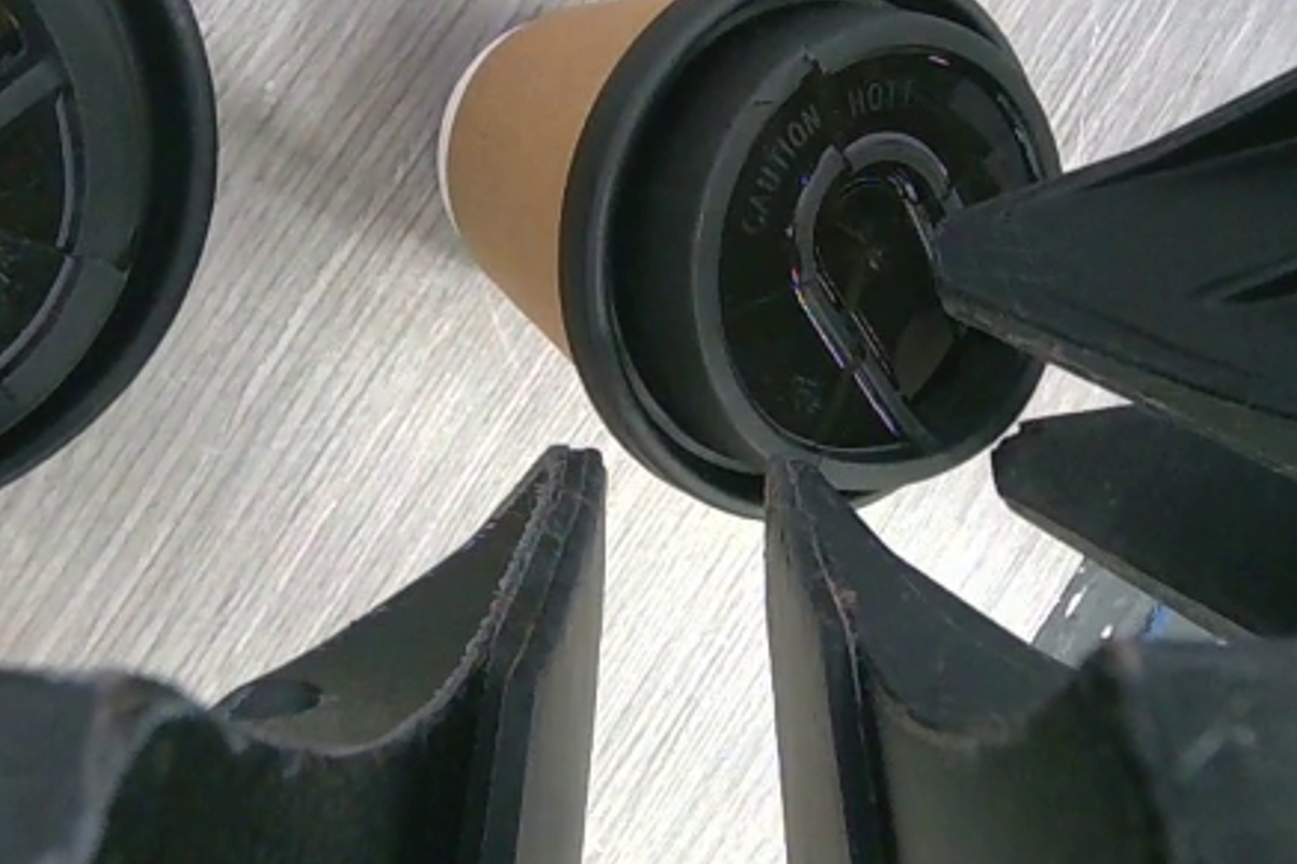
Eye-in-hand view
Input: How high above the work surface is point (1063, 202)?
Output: 13.9 cm
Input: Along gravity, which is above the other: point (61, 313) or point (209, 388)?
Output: Point (61, 313)
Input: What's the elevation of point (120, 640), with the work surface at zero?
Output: 0.0 cm
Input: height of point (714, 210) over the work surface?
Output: 10.7 cm
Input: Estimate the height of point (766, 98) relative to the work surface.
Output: 10.6 cm
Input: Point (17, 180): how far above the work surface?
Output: 10.3 cm
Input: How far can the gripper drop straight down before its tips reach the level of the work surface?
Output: 11.7 cm
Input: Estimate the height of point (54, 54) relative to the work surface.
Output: 10.8 cm
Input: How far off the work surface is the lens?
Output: 23.3 cm
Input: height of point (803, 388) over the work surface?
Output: 10.8 cm
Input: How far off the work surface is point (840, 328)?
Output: 10.8 cm
